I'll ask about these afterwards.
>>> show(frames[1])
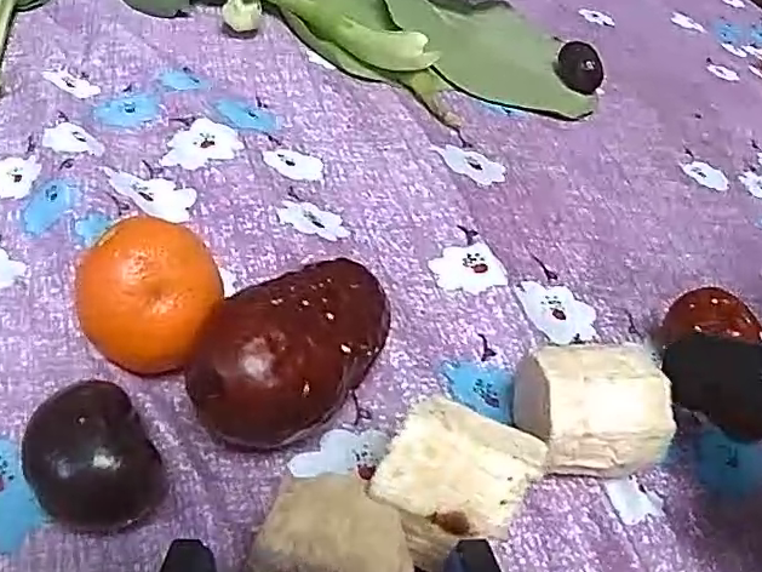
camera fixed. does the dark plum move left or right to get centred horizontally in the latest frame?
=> Right
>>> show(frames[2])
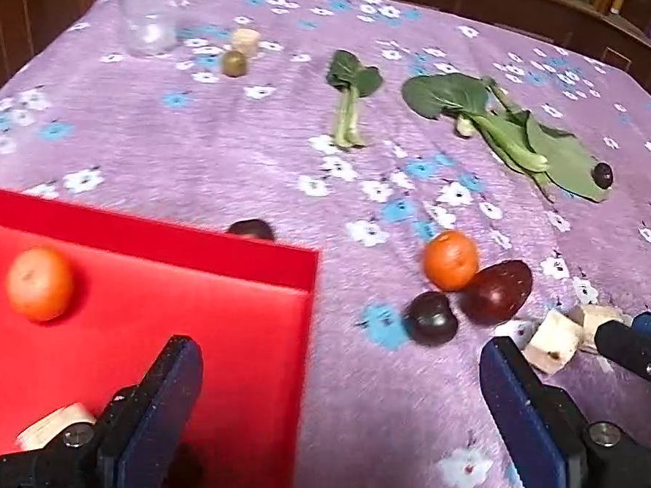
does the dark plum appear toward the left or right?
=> Right
